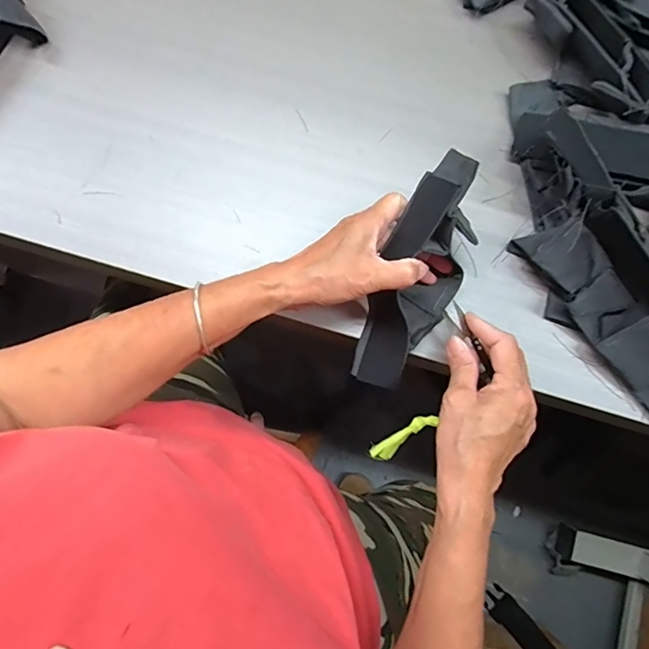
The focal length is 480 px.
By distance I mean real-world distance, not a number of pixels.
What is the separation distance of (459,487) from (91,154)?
422 millimetres

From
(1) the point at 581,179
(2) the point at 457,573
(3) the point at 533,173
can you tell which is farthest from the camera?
(3) the point at 533,173

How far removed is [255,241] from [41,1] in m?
0.322

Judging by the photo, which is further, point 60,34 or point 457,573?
point 60,34

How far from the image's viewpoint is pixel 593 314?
398 millimetres

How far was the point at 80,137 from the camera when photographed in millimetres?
440

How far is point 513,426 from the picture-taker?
329 mm

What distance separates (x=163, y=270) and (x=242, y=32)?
0.789 ft

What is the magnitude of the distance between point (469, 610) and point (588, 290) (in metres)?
0.258

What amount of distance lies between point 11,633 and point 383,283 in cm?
27.5

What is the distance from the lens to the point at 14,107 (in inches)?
17.59

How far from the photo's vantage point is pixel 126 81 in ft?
1.472

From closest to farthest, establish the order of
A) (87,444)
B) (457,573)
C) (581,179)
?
1. (87,444)
2. (457,573)
3. (581,179)

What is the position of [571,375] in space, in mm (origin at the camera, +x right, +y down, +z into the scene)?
(214, 44, 413)

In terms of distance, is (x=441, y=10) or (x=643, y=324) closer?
(x=643, y=324)

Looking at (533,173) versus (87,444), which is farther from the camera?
(533,173)

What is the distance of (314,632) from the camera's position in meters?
0.241

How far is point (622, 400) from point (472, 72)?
0.329m

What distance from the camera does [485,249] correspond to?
16.78 inches

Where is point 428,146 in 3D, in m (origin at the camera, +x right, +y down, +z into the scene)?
(0.096, -0.164, 0.438)

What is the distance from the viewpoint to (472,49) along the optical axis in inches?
17.90

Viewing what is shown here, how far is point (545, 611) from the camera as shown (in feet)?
3.736

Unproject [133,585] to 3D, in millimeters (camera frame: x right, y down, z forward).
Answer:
(-75, 103, 188)
